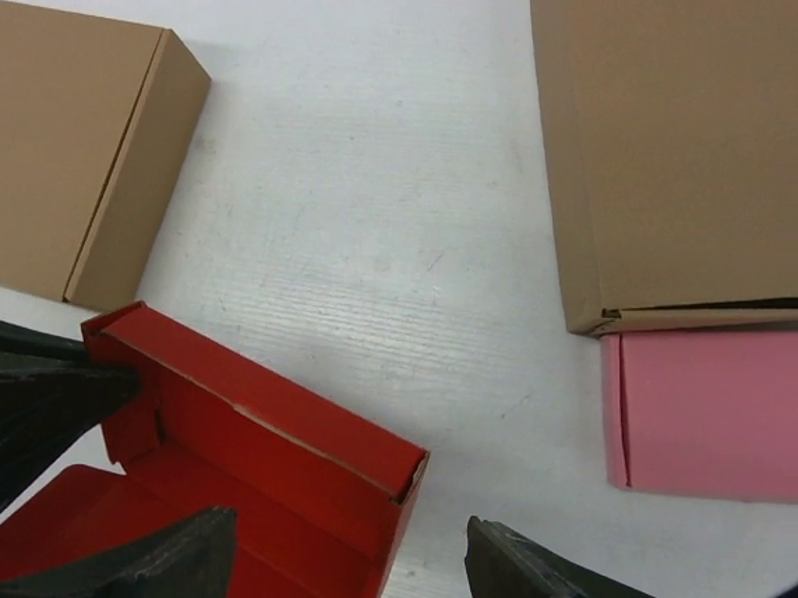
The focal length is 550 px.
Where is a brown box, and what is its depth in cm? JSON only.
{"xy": [52, 119], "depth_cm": 33.3}
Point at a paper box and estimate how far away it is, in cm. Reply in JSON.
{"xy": [701, 402], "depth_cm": 27.3}
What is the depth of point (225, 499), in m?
0.237
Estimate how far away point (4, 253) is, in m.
0.325
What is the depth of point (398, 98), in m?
0.359
